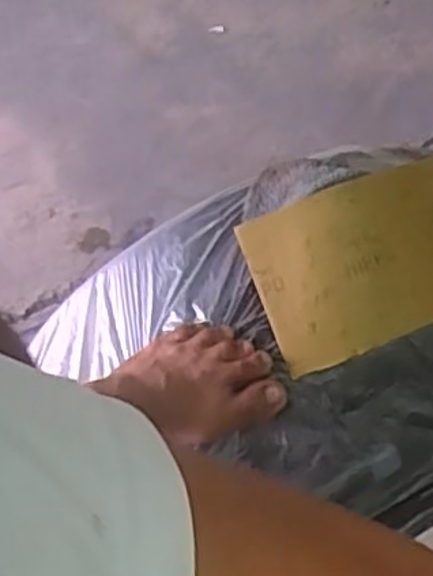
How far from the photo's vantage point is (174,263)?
76.5 centimetres

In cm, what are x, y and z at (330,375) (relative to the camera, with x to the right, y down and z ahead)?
(9.7, 7.3, 67.9)

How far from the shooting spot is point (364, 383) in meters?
0.683

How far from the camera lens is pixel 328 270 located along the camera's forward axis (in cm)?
67.5

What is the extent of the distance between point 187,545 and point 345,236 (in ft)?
1.669

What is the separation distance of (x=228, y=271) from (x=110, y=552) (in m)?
0.558

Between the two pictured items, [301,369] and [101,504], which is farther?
[301,369]

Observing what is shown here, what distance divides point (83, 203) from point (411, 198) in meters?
1.604

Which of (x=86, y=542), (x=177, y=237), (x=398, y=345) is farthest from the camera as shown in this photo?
(x=177, y=237)

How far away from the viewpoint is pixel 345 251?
672 mm

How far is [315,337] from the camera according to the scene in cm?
67.5

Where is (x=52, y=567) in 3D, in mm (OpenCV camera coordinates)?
(-33, 57, 175)

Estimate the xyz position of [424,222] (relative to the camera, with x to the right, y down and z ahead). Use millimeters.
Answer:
(186, -58, 696)

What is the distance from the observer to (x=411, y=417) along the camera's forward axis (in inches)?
27.21

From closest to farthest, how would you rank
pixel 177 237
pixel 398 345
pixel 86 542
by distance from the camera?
pixel 86 542 < pixel 398 345 < pixel 177 237

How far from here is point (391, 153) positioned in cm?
82.4

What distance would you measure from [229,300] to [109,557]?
0.555m

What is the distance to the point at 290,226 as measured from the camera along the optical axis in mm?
681

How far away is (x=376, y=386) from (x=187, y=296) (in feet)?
0.623

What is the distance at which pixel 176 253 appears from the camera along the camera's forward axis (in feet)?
2.501

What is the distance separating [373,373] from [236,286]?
0.482 feet

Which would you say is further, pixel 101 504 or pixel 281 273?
pixel 281 273

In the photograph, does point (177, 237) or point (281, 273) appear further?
point (177, 237)
